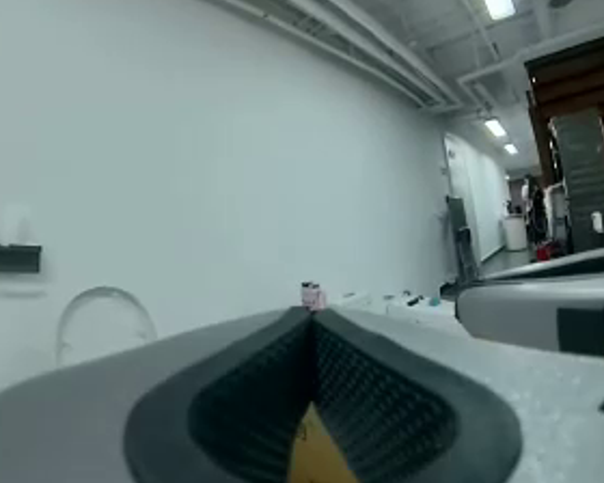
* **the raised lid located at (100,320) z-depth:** 101 centimetres.
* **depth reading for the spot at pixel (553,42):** 230 centimetres.
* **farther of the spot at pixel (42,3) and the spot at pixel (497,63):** The spot at pixel (497,63).
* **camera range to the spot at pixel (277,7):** 187 centimetres.
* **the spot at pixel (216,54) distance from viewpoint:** 161 centimetres.
